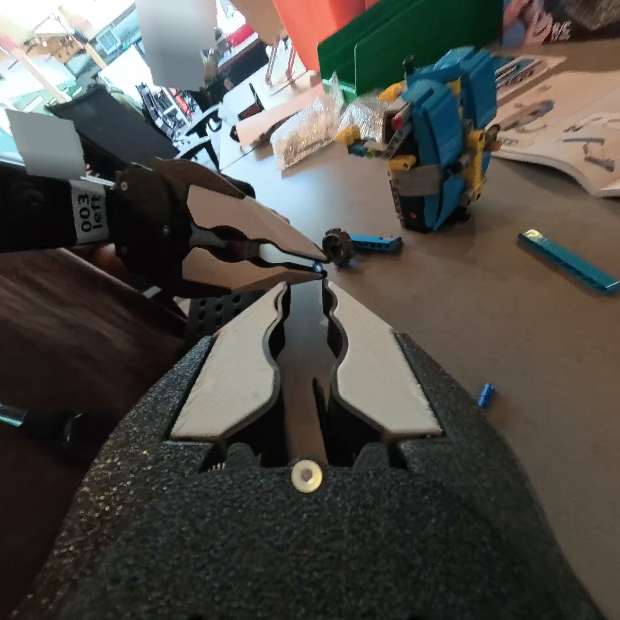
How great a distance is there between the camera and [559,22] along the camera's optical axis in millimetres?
328

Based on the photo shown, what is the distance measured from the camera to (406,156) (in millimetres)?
203

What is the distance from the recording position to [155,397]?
0.072m

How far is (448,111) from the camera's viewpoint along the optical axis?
0.171 m

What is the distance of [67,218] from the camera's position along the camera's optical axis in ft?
0.507

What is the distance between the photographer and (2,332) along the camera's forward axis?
0.159 meters

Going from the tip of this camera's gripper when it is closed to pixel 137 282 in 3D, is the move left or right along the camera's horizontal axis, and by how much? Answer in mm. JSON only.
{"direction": "left", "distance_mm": 189}

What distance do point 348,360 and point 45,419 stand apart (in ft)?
0.609

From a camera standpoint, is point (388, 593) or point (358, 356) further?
point (358, 356)

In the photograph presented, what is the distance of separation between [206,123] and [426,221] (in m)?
1.514

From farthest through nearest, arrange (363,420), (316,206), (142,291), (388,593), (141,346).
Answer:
1. (316,206)
2. (142,291)
3. (141,346)
4. (363,420)
5. (388,593)

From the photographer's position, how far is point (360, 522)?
4.5cm

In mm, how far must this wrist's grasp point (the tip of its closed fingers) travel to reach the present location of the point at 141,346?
178

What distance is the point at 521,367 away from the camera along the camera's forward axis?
16.2 cm

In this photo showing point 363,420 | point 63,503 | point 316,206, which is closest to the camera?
point 363,420

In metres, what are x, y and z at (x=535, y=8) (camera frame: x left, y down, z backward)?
(-0.294, -0.393, -0.339)

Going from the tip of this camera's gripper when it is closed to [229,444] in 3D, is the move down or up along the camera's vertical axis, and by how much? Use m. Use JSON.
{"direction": "down", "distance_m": 0.048}

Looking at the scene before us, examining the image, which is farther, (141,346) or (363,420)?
(141,346)

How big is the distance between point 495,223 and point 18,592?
38.2 centimetres

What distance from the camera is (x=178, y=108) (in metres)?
4.448

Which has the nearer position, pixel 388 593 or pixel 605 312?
pixel 388 593

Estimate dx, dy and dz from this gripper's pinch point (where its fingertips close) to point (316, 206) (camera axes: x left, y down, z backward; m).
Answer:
(-0.011, -0.135, -0.223)

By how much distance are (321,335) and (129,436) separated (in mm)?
187

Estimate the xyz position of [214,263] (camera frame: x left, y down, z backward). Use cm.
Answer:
(6.4, -3.1, -17.6)

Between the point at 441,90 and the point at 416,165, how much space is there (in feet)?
0.158

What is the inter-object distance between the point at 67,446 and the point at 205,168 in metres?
0.188

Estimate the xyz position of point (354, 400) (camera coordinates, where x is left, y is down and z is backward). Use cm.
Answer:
(-1.2, 2.5, -7.1)
